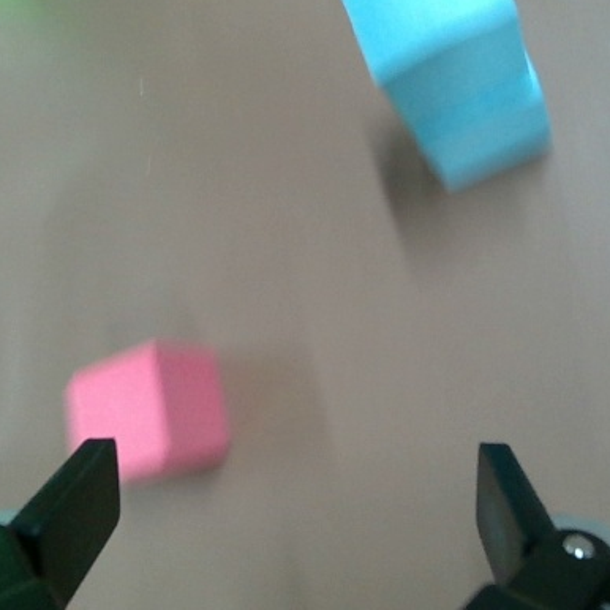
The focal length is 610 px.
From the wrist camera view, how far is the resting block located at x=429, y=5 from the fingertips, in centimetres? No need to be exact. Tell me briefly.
From the fingertips, the distance to the resting block located at x=429, y=5 comes to 18 cm.
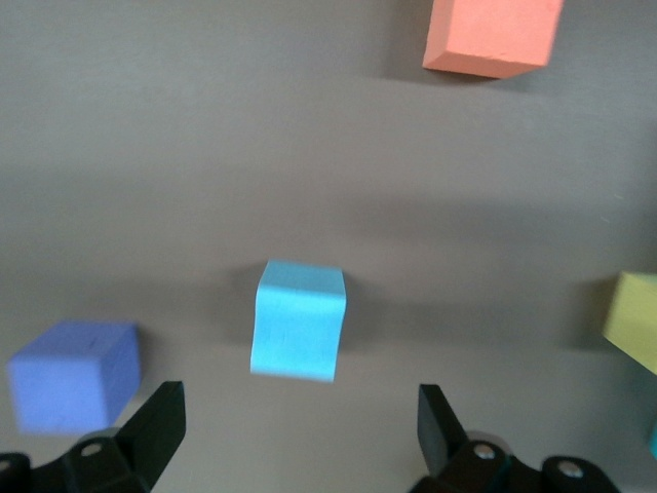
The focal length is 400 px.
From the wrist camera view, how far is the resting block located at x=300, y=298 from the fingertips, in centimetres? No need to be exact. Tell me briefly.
From the fingertips, the distance to the resting block located at x=300, y=298 comes to 10 cm.
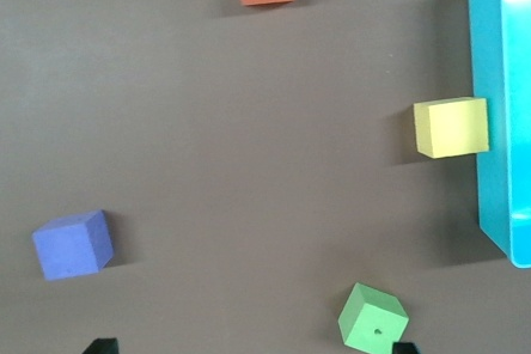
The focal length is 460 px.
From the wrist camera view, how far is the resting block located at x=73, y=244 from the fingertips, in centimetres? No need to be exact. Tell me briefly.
From the fingertips, the distance to the resting block located at x=73, y=244 comes to 43 cm.
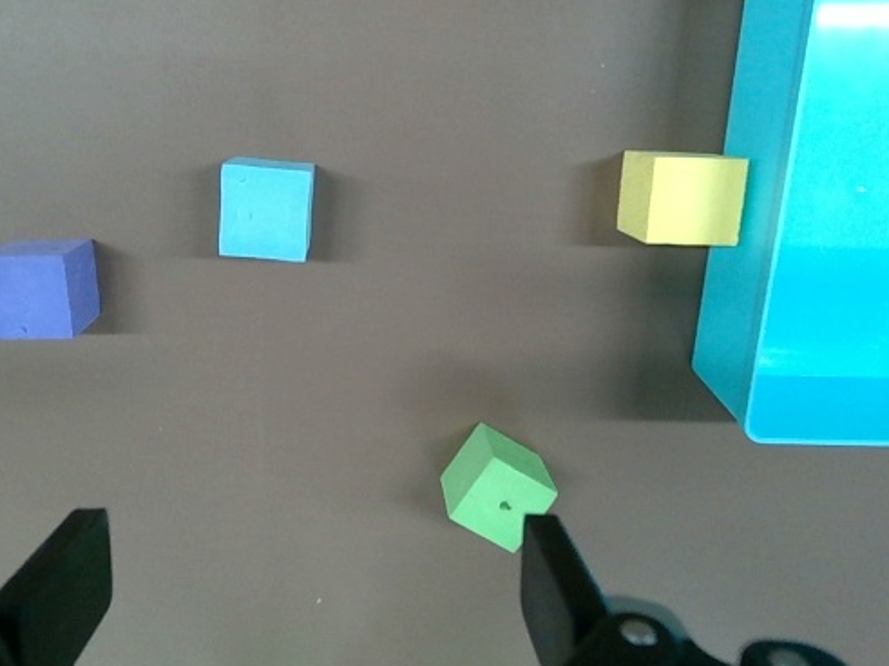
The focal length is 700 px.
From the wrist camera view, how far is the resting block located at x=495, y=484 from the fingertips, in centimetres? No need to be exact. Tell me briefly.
From the fingertips, the distance to the resting block located at x=495, y=484 comes to 38 cm.
